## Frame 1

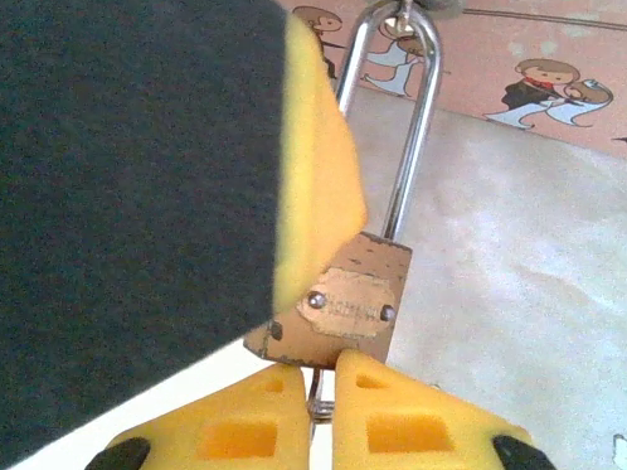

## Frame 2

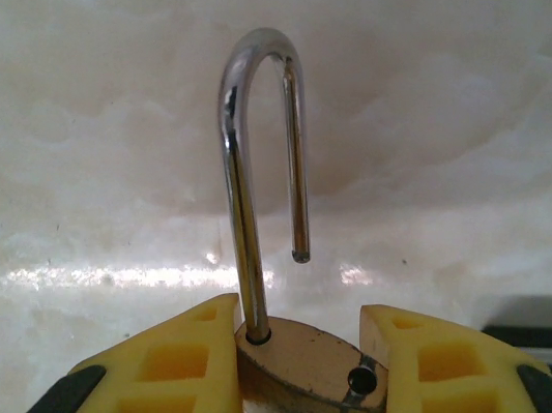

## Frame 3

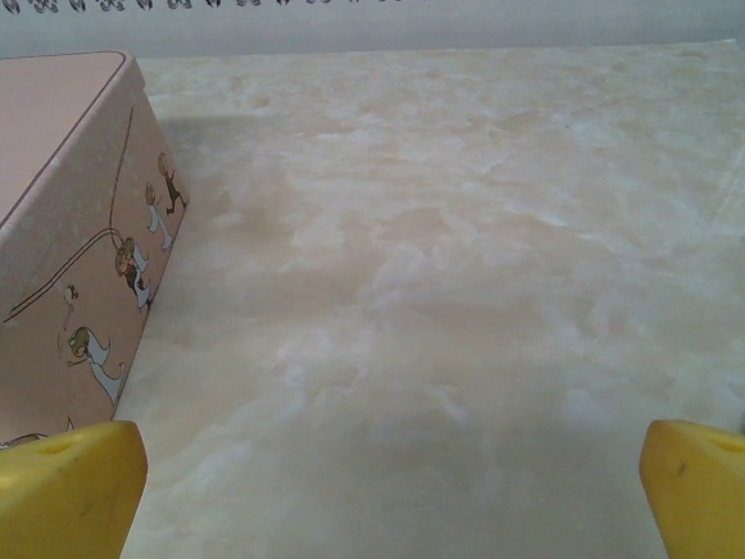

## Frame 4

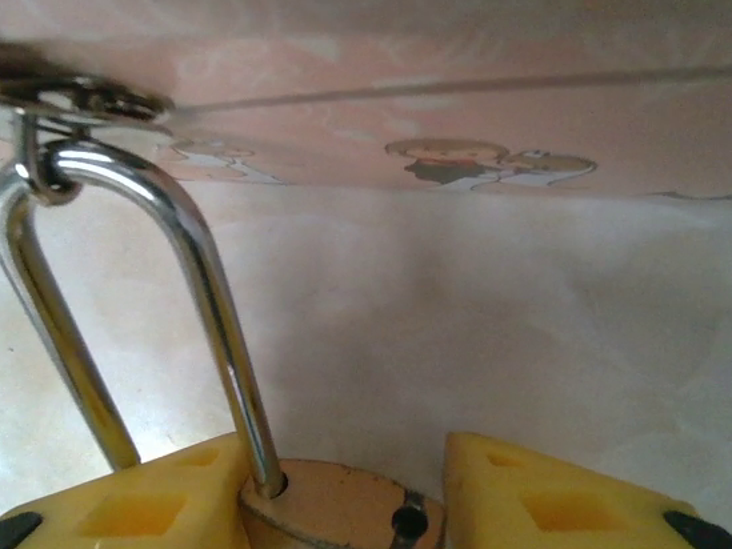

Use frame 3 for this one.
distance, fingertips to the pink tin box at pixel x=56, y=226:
0.15m.
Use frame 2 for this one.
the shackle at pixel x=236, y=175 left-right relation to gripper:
Left.
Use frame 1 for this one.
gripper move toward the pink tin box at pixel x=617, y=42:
0.06m to the right, 0.06m up, 0.04m forward.
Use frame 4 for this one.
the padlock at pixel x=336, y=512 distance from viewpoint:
0.08m.
